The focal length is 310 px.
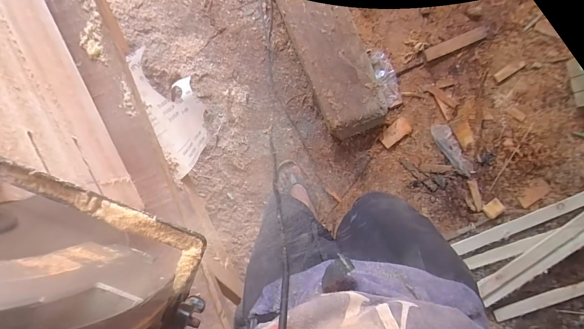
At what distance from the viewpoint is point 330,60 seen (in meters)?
1.119

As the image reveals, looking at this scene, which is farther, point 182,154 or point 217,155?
point 217,155

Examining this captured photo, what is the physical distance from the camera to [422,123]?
1229 mm

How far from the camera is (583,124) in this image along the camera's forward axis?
1.205m

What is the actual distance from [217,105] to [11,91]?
0.941 meters

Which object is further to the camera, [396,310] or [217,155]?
[217,155]

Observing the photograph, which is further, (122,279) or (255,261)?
(255,261)

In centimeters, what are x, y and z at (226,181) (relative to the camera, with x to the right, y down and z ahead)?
(-25.7, 6.5, 120.9)

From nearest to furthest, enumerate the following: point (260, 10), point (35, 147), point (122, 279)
point (122, 279) → point (35, 147) → point (260, 10)

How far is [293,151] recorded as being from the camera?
122.3 cm

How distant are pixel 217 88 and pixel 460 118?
0.962 meters

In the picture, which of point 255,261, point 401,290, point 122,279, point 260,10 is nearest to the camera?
point 122,279

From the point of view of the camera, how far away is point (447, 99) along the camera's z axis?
1220 mm

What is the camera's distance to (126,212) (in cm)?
21.5

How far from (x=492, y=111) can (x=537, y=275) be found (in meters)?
0.648

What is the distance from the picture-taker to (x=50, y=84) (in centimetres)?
32.4

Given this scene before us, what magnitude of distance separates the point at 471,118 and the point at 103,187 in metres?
1.276

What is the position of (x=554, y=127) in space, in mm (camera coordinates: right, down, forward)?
(1029, -147, 1220)

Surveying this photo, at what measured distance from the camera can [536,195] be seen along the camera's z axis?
4.002 ft

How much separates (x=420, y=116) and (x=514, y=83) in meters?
0.379

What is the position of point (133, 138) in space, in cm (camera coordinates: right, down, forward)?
(-20.2, -3.4, 39.5)

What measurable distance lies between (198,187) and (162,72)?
454 mm

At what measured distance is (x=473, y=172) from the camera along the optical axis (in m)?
1.215
